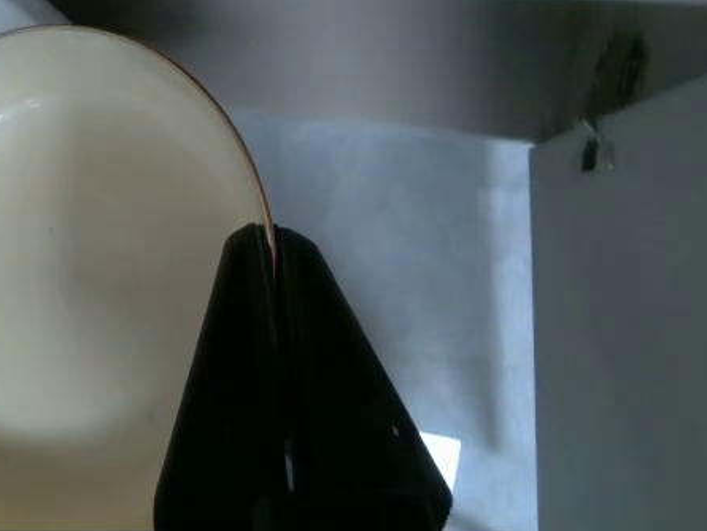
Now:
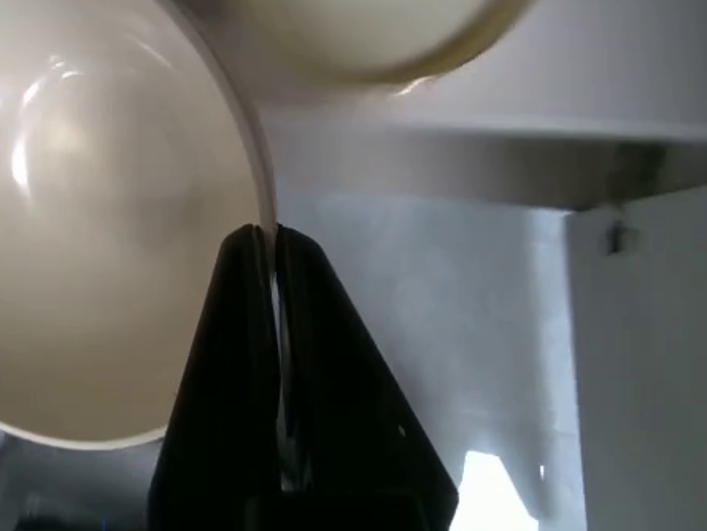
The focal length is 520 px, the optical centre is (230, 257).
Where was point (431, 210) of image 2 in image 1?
[396, 149]
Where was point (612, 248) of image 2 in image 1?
[585, 166]
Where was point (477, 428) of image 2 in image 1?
[433, 367]
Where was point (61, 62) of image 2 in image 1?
out of view
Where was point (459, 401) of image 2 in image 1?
[417, 340]
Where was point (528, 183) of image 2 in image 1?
[498, 112]
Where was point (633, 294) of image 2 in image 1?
[607, 205]
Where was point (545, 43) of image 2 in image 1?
out of view
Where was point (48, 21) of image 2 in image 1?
out of view
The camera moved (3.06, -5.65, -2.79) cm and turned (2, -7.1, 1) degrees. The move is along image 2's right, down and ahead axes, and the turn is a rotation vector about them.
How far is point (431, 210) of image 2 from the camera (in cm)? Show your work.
Match in image 1: (396, 149)
Lens distortion: small
Without the rotation = (396, 149) rotated by (-2, 7.1, -1) degrees = (467, 159)
Parallax in y = 159 - 210 = -51 px
Pixels from centre = 159 - 257 = -98 px
Depth = (focal length × move down - pixels from centre × move ahead) / parallax = (520 × (-5.65) - (-98) × (-2.79)) / (-51) = (-2938 - 273.42) / (-51) = -3211.42 / (-51) = 63.0 cm
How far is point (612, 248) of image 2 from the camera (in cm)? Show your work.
Match in image 1: (585, 166)
Lens distortion: small
Without the rotation = (585, 166) rotated by (-2, 7.1, -1) degrees = (684, 169)
Parallax in y = 169 - 248 = -79 px
Pixels from centre = 169 - 257 = -88 px
Depth = (focal length × move down - pixels from centre × move ahead) / parallax = (520 × (-5.65) - (-88) × (-2.79)) / (-79) = (-2938 - 245.52) / (-79) = -3183.52 / (-79) = 40.3 cm
